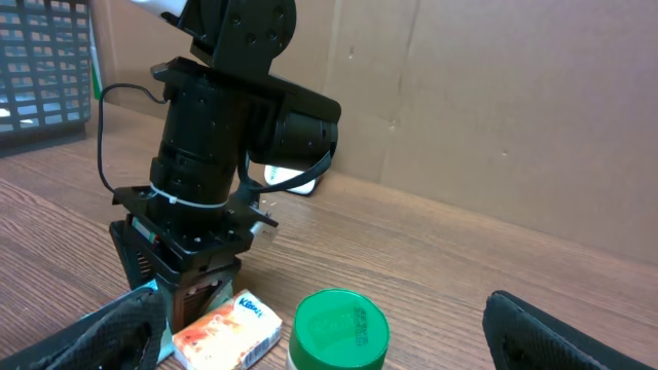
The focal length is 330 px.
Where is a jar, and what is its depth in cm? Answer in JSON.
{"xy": [339, 335], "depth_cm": 21.3}
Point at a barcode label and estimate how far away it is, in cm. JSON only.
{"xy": [259, 350], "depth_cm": 27.1}
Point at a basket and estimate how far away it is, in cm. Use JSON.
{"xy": [44, 25], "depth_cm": 52.7}
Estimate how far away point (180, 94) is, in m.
0.215
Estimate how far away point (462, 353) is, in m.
0.312
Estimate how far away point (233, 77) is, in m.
0.206
